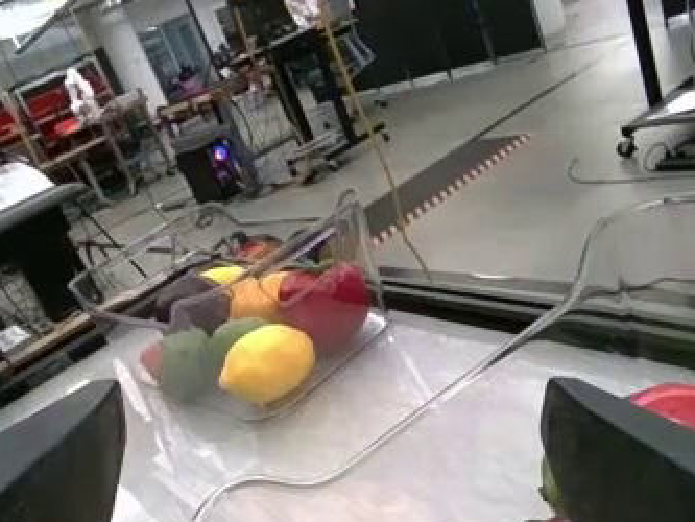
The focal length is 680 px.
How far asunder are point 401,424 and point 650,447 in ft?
1.086

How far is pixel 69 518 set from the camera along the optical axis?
0.080 meters

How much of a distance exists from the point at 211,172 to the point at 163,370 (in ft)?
14.156

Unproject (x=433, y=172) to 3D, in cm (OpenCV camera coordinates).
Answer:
(45.0, -47.6, 379.5)

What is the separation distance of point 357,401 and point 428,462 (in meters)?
0.092

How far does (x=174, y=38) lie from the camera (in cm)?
481.5

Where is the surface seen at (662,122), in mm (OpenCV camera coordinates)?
(1203, -531, 2795)

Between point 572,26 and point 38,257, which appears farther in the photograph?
point 572,26

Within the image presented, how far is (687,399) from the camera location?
207mm

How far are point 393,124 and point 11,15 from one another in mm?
2813

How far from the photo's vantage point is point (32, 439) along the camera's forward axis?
3.05 inches

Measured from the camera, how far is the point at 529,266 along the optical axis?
7.881ft

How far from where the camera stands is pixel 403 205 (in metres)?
3.463

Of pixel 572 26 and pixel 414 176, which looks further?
pixel 572 26

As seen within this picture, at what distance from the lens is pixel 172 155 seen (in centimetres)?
475.1

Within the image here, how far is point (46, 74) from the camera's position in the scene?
4579 millimetres

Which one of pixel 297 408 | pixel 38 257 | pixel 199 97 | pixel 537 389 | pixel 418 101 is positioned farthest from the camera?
pixel 418 101

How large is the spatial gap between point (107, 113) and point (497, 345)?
15.560ft

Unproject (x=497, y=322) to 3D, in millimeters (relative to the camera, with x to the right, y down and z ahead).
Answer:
(101, 43, 475)

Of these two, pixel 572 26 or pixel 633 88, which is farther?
pixel 572 26

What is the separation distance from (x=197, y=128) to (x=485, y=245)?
287.2 centimetres

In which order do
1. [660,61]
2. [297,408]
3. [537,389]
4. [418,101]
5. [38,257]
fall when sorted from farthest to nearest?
[418,101]
[660,61]
[38,257]
[297,408]
[537,389]

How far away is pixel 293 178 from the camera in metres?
4.751
